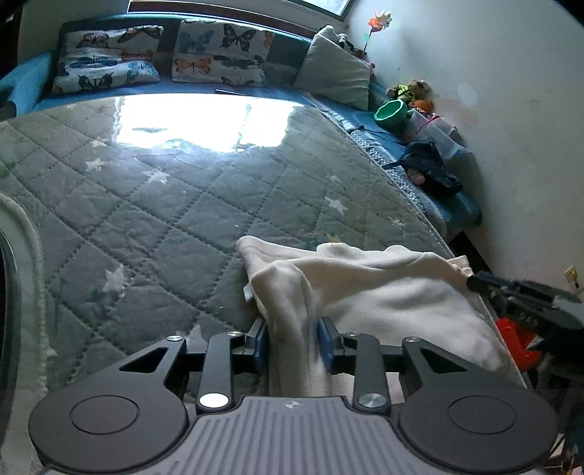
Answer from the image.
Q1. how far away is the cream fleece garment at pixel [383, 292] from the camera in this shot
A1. 20.8 cm.

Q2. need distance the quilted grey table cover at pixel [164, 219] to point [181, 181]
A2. 5.3 cm.

